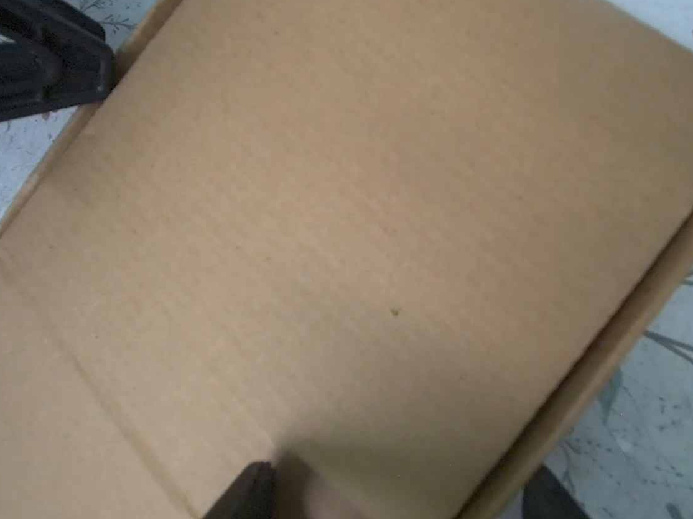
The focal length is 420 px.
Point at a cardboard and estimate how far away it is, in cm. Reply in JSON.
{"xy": [343, 255], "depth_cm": 10.1}
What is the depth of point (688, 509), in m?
0.122
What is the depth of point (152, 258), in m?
0.113
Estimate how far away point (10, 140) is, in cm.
20.5
